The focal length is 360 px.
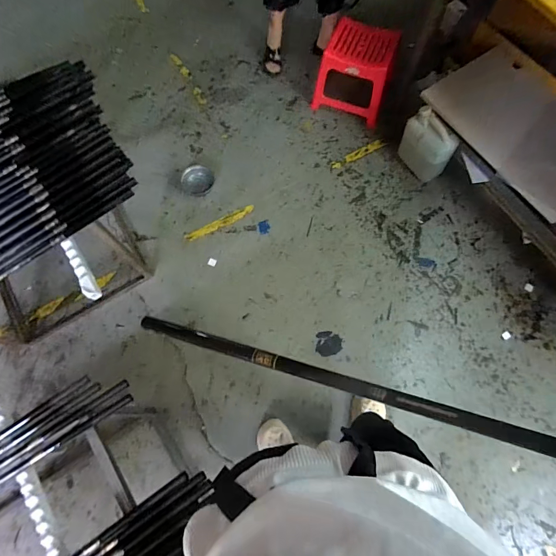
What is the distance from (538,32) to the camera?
4.187 feet

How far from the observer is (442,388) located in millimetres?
1223

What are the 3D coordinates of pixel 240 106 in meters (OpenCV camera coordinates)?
(-0.170, -0.775, 1.623)

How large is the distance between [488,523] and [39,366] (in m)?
1.571

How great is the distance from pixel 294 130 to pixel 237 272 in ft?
2.266

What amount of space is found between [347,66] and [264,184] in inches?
21.76

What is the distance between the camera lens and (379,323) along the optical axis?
1327mm

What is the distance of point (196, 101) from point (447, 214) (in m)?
1.188

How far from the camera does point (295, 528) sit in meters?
0.294

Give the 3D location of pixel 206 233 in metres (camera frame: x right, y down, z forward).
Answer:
(-0.288, -0.178, 1.447)

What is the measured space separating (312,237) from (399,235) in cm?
34.2

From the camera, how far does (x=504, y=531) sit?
1.079 meters

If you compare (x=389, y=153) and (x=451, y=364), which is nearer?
(x=451, y=364)

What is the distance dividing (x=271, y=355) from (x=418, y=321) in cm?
102.8

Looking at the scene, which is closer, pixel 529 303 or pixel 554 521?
pixel 554 521

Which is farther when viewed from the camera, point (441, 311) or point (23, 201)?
point (441, 311)

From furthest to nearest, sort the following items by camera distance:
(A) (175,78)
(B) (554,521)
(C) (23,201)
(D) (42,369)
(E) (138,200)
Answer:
(A) (175,78), (E) (138,200), (D) (42,369), (B) (554,521), (C) (23,201)

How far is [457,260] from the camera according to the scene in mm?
1386

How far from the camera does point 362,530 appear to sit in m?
0.261

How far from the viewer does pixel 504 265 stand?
4.429 ft

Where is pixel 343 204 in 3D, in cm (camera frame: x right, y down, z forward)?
(27.0, -29.9, 147.2)

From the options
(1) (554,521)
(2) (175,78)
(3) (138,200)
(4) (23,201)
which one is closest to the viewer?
(4) (23,201)

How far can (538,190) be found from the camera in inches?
45.67
